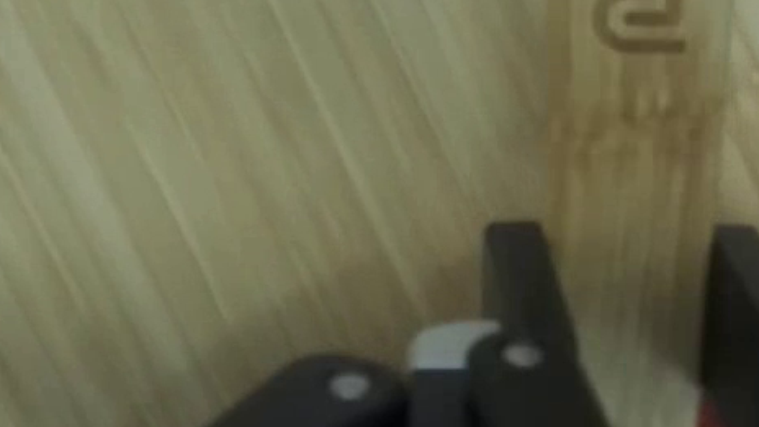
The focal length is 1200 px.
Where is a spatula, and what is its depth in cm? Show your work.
Position in the image: (640, 112)
Edge pixels: (549, 73), (733, 82)
Size in the image = √((733 - 549)² + (82 - 73)²) = 184 px
True size ≈ 2.3 cm
Depth = focal length × true size / size in the image = 1200 × 2.3 / 184 = 15.0 cm
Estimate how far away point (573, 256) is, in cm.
16.0
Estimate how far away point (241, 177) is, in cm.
21.0
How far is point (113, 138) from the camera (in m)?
0.210
